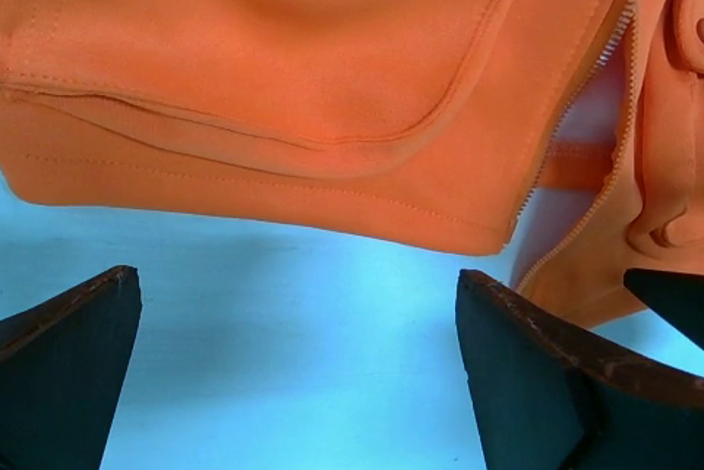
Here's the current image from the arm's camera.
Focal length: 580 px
Prompt: In a copy of this image mirrored left-to-right, is the metal zipper teeth @ <627, 15> to the left or right of the jacket @ <353, 47>?
Response: left

Prompt: Which would survive longer if the image were gradually cropped from the right: the metal zipper teeth @ <627, 15> or the jacket @ <353, 47>?
Response: the jacket

